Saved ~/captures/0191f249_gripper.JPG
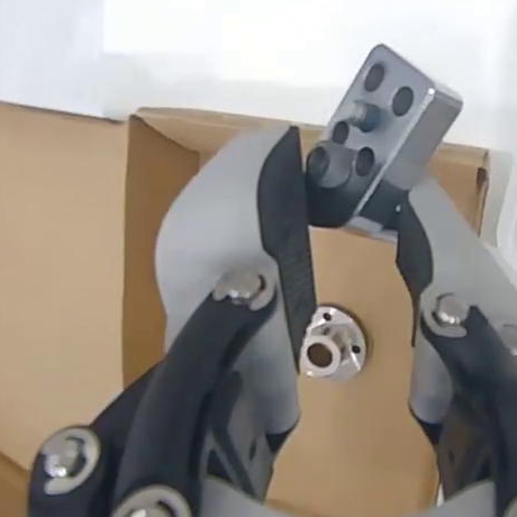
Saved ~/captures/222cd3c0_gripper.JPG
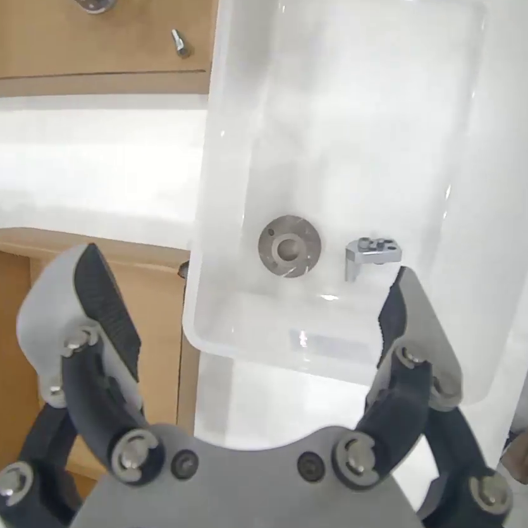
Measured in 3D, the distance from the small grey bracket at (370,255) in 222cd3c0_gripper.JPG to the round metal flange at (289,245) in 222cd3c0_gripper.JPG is 6.5 cm.
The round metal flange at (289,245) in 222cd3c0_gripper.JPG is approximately 5.4 cm in width.
